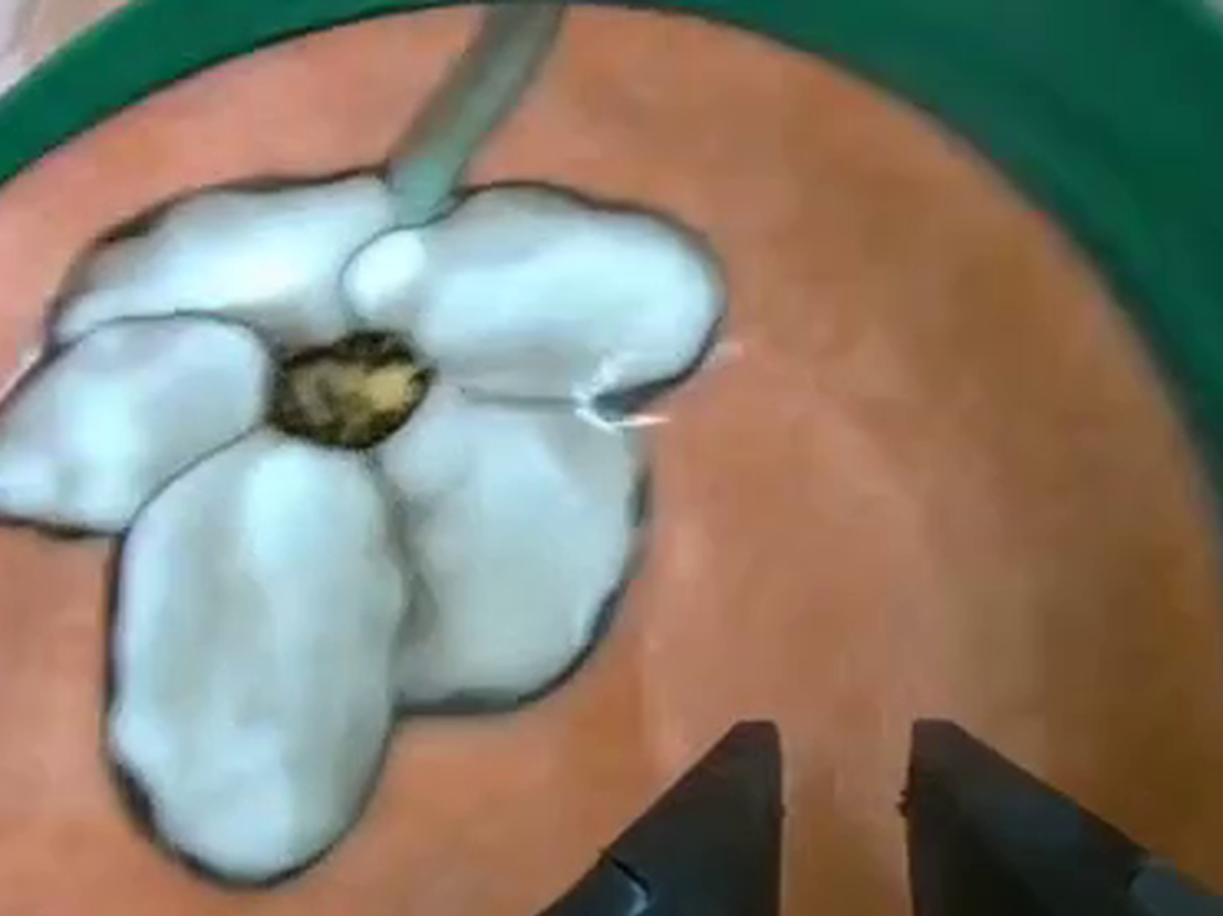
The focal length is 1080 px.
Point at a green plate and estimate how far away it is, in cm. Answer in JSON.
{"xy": [1115, 97], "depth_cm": 15.0}
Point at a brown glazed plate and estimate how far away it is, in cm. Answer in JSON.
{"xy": [931, 548], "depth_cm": 14.4}
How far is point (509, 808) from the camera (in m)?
0.147
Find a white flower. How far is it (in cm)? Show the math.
Pixel: (308, 397)
Opposite edges: (113, 620), (663, 221)
Apparent size = √((663 - 113)² + (620 - 221)²) = 679 px
Physical size ≈ 10.2 cm
Depth = focal length · physical size / apparent size = 1080 · 10.2 / 679 = 16.2 cm
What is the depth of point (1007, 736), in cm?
13.4
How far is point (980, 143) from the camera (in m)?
0.154
